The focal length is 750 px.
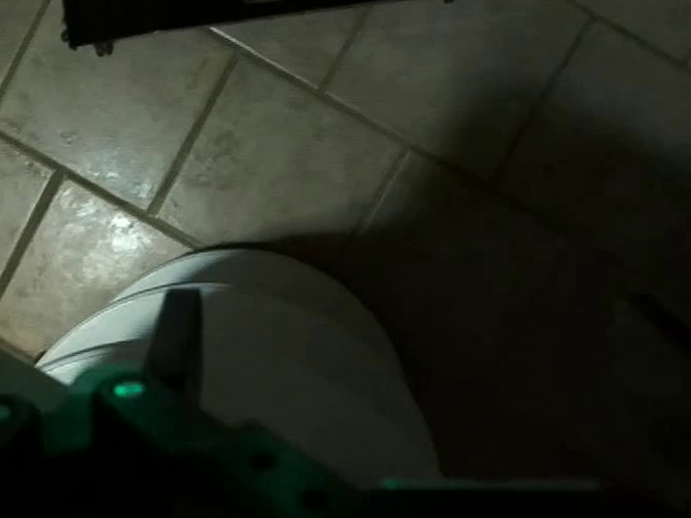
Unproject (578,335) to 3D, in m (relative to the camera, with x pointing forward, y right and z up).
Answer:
(1.314, 0.386, -0.129)

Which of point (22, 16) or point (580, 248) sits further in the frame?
point (580, 248)

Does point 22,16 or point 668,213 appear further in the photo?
point 668,213

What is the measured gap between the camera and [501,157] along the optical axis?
1.255 m

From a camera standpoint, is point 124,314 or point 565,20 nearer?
point 124,314

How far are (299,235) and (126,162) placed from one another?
1.031 feet

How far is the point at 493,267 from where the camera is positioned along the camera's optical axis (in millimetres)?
1285

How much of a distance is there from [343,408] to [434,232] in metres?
0.691

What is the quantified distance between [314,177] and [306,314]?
384 mm

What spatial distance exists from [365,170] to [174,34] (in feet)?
1.261

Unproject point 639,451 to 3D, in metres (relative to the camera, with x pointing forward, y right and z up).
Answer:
(1.355, 0.497, -0.328)

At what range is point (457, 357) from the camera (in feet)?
4.286

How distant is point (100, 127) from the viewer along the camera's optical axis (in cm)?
120.2

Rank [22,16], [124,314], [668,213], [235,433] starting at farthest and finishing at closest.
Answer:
[668,213] > [22,16] > [124,314] > [235,433]

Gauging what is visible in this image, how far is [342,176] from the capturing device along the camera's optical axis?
1.240 metres

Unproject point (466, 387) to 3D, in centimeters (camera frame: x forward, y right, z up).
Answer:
(131.6, 20.4, -22.0)

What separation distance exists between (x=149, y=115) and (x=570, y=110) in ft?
2.240

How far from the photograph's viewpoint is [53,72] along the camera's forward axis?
3.883 feet

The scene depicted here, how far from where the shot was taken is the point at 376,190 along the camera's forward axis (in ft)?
4.093

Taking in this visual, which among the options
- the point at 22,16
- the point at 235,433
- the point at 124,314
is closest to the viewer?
the point at 235,433

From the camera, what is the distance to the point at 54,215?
1.221 meters

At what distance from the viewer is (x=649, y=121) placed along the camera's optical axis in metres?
1.261

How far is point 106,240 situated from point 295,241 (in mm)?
320
